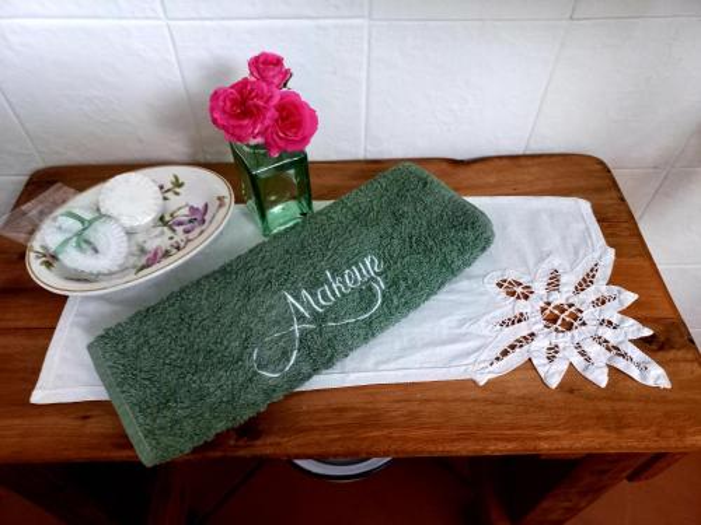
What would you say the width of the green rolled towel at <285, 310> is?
9.8 centimeters
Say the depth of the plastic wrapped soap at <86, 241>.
45.0 centimeters
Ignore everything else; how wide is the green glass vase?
5.8 centimeters
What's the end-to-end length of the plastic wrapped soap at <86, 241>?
6.6 centimeters
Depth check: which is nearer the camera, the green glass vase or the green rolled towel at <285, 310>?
the green rolled towel
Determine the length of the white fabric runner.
43.7 centimeters
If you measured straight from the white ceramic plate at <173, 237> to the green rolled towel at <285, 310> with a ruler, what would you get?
12.5 centimeters
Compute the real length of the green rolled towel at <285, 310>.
28.6 centimeters
